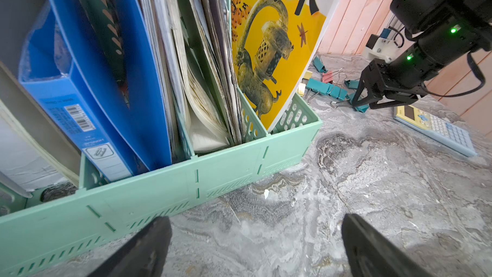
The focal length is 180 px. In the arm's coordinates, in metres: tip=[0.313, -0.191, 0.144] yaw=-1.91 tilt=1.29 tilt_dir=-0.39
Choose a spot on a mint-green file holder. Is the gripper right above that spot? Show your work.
Mint-green file holder: pixel (51, 231)
Going straight down, the gripper lands at: (232, 272)
Gap right in the picture: about -0.140 m
Gap up in the picture: about 0.009 m
Picture right, in the arm's axes = (cos(yaw), sin(yaw)) = (cos(-1.91), sin(-1.91)) = (-0.333, -0.943)
Picture up, in the arm's axes = (-sin(yaw), cos(yaw)) = (0.943, -0.333)
Move = gap right * picture right + gap up * picture up = -0.140 * (-0.333, -0.943) + 0.009 * (0.943, -0.333) = (0.055, 0.129) m
New position = tip + move = (0.313, -0.191) + (0.055, 0.129) = (0.368, -0.062) m
Distance to move = sqrt(0.055^2 + 0.129^2) = 0.140 m
Lined up (within 0.02 m)? 0.140 >= 0.02, so no
